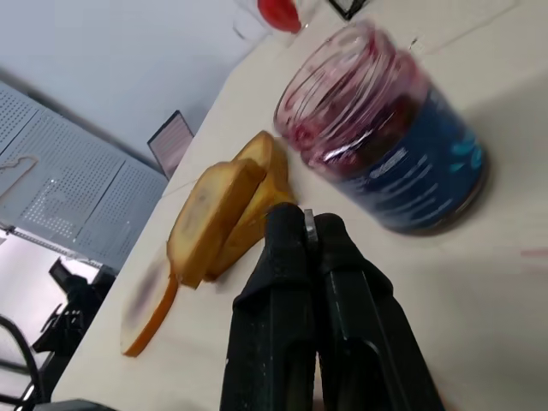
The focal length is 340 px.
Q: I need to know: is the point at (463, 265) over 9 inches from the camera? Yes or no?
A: No
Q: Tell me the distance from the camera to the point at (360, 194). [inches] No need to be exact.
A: About 5 inches
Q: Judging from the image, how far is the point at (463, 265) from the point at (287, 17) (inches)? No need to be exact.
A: About 19 inches
